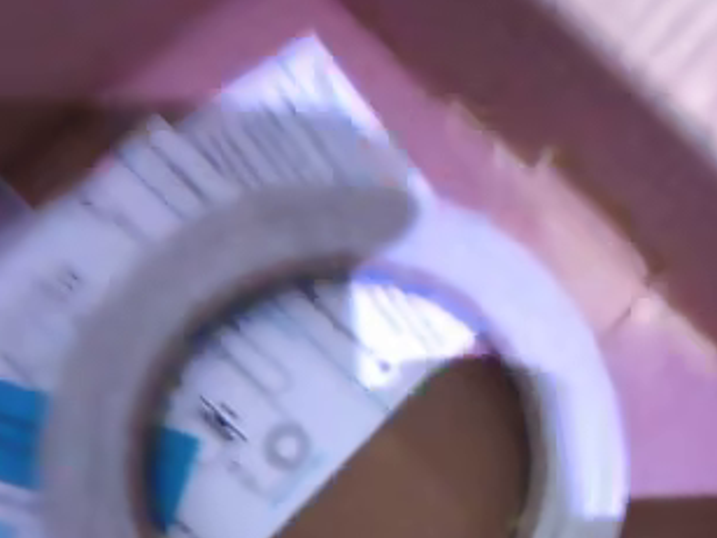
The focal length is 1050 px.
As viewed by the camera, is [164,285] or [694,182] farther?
[164,285]

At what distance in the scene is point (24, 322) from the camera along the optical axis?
0.757 ft

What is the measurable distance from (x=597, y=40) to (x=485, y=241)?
0.194 feet

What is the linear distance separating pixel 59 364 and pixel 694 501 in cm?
13.5

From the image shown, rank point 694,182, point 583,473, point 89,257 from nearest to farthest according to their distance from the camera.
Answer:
point 694,182 < point 583,473 < point 89,257

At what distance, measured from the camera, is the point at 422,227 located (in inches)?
8.84

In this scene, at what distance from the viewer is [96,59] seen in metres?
0.236

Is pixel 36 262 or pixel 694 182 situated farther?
pixel 36 262

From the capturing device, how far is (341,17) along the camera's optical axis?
9.75 inches

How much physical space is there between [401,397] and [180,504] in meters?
0.050

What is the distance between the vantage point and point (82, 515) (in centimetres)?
21.1

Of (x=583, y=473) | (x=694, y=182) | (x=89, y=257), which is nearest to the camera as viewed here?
(x=694, y=182)

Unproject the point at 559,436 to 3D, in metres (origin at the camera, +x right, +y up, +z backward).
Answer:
(0.040, -0.034, -0.207)

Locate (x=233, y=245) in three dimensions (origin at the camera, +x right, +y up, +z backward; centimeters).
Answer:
(-2.6, 0.5, -22.7)

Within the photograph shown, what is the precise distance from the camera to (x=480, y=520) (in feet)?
0.706

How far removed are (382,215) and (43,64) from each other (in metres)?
0.072

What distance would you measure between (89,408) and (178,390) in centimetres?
1.7

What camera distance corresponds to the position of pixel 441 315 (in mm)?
226

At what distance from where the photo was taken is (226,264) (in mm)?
226

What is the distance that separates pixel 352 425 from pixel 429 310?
0.097 ft

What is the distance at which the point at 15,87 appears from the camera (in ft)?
0.738

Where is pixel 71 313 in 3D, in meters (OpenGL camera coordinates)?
(-0.059, -0.010, -0.231)
